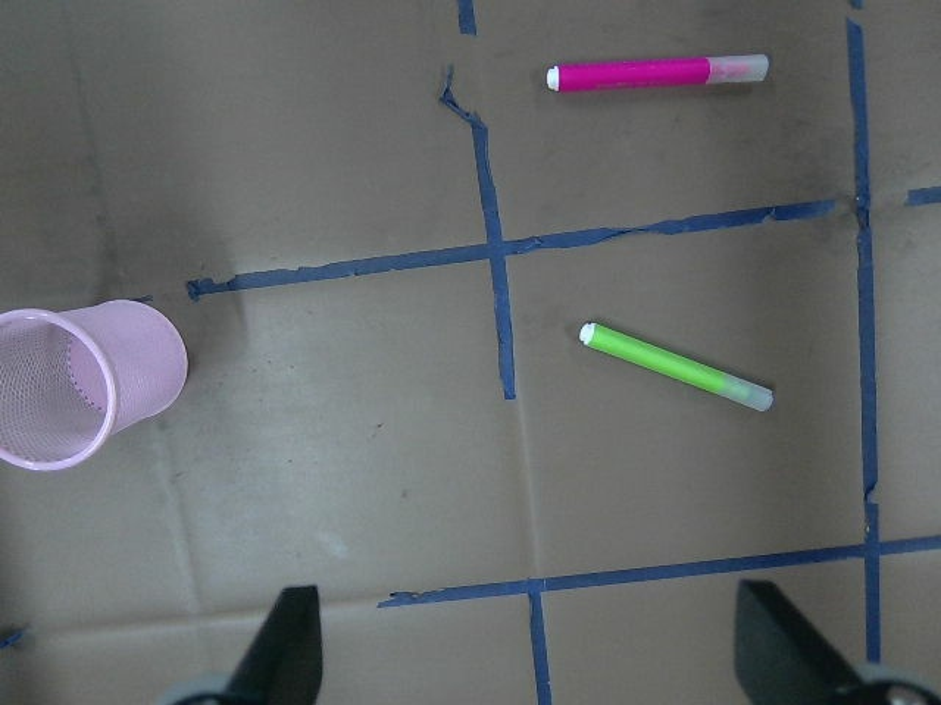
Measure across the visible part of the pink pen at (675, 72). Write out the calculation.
True size ≈ 13.5 cm
Edge pixels: (547, 79), (767, 67)
Apparent size = √((767 − 547)² + (79 − 67)²) = 220 px
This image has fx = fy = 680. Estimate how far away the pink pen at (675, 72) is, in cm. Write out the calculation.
Depth = focal length × true size ÷ apparent size = 680 × 13.5 ÷ 220 = 41.7 cm
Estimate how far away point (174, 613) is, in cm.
49.7
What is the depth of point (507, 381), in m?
0.463
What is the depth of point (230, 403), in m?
0.469
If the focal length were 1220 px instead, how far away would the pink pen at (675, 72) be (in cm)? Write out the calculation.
Depth = focal length × true size ÷ apparent size = 1220 × 13.5 ÷ 220 = 74.9 cm
